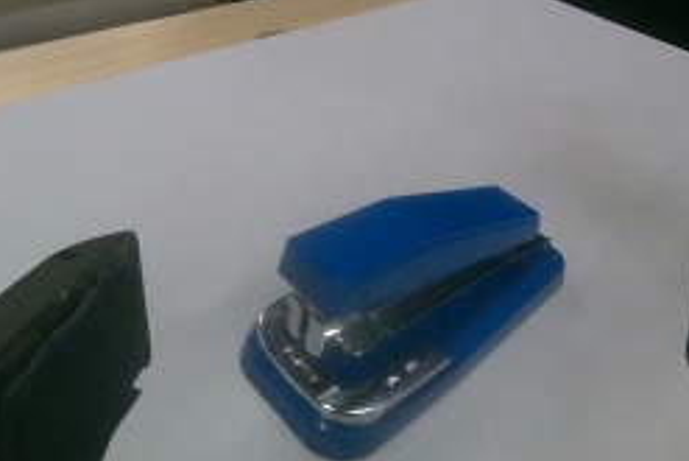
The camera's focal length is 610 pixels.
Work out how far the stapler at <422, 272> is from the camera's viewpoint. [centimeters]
18.3 cm.

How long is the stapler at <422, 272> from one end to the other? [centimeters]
11.4 cm.

